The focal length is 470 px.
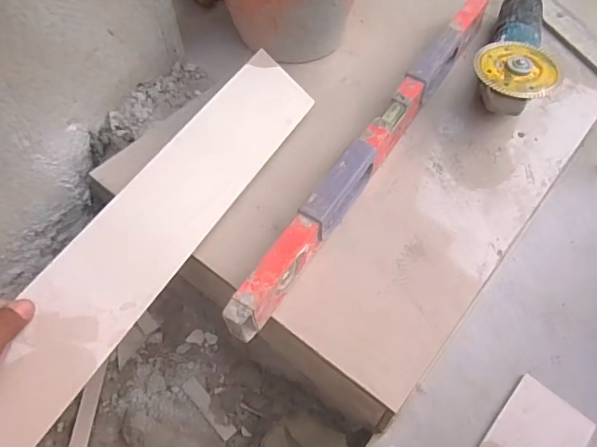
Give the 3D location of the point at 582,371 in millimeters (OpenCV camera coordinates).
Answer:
(337, 176, 522)

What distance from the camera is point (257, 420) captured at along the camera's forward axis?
0.56 metres

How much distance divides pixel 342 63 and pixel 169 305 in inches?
15.95

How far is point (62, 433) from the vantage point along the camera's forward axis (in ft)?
1.84

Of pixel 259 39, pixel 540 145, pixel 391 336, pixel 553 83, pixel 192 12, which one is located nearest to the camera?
pixel 391 336

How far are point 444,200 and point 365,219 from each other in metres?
0.10

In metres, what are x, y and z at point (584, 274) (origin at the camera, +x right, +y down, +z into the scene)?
(0.376, 0.067, 0.584)

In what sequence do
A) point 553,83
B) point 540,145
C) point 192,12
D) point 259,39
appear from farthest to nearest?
point 192,12, point 259,39, point 540,145, point 553,83

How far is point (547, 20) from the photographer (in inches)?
27.25

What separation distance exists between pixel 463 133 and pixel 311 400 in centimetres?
38.2

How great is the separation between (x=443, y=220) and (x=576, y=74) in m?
0.33

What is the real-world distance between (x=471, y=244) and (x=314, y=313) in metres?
0.19

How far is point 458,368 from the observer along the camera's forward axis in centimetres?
51.8

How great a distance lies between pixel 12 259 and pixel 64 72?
24.3cm

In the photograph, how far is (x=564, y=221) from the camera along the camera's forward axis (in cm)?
62.1

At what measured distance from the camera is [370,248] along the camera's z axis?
50.2cm

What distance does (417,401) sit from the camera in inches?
19.75

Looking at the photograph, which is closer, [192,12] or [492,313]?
[492,313]

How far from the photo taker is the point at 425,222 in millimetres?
514

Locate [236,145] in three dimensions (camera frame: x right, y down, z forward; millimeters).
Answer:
(-67, -86, 533)

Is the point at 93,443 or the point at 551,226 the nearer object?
the point at 93,443

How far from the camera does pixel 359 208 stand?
1.743ft
